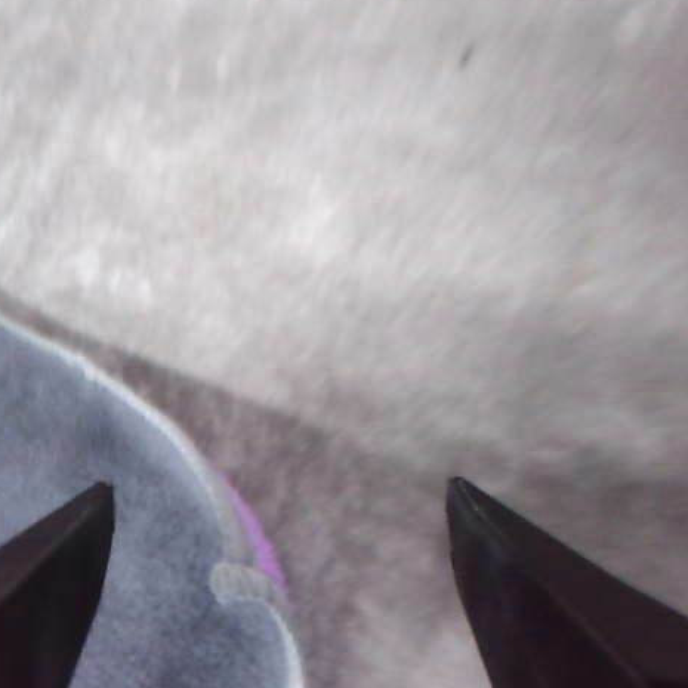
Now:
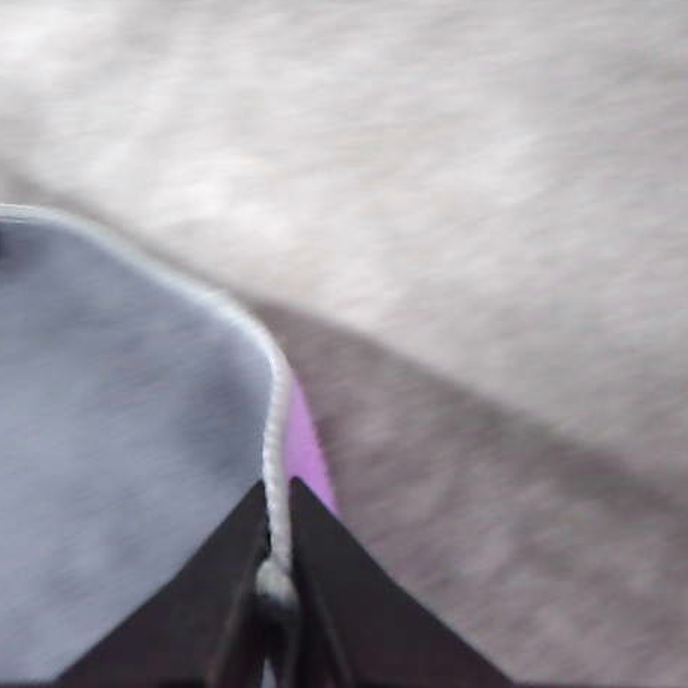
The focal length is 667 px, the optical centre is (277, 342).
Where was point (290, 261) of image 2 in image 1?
[156, 318]
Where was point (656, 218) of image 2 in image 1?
[421, 268]
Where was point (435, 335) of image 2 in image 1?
[271, 372]
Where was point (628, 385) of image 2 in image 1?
[408, 401]
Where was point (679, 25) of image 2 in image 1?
[432, 118]
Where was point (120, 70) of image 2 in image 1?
[4, 154]
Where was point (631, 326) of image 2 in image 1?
[408, 354]
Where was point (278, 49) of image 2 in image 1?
[139, 136]
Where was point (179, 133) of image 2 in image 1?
[58, 210]
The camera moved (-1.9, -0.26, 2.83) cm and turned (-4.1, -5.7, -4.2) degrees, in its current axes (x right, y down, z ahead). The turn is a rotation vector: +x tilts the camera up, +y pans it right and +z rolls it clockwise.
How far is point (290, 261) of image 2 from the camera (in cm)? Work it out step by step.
Same point in image 1: (156, 318)
Lens distortion: small
Corrected for the turn = (156, 318) rotated by (4.1, 5.7, 4.2) degrees = (227, 264)
Shift in x = 227 − 290 = -63 px
Pixels from centre = 227 − 277 = -50 px
Depth = (focal length × move right − pixels from centre × move ahead) / shift = (667 × (-1.9) − (-50) × 2.83) / (-63) = (-1267.3 − (-141.5)) / (-63) = -1125.8 / (-63) = 17.9 cm
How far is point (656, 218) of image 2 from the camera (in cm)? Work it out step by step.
Same point in image 1: (421, 268)
Lens distortion: small
Corrected for the turn = (421, 268) rotated by (4.1, 5.7, 4.2) degrees = (501, 230)
Shift in x = 501 − 656 = -155 px
Pixels from centre = 501 − 277 = 224 px
Depth = (focal length × move right − pixels from centre × move ahead) / shift = (667 × (-1.9) − 224 × 2.83) / (-155) = (-1267.3 − 633.92) / (-155) = -1901.22 / (-155) = 12.3 cm
